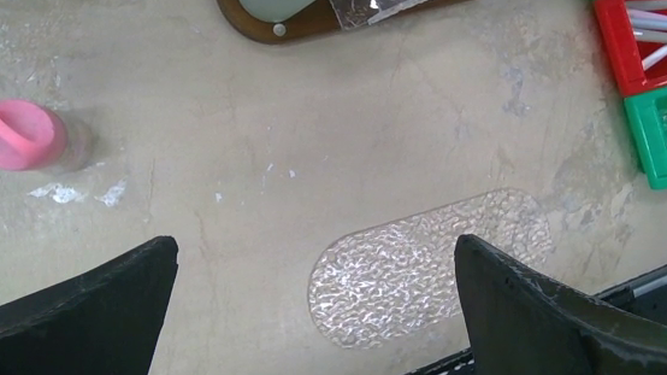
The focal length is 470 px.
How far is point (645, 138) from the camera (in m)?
0.56
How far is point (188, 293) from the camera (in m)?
0.42
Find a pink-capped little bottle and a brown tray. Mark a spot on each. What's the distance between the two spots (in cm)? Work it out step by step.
Pink-capped little bottle: pixel (19, 135), depth: about 26.0 cm
Brown tray: pixel (314, 21), depth: about 42.8 cm
Difference in the image plane: about 19.5 cm
Depth difference = 42.8 - 26.0 = 16.8 cm
Distance = sqrt(difference in the image plane^2 + depth difference^2) = sqrt(19.5^2 + 16.8^2) = 25.7 cm
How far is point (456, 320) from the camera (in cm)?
50.7
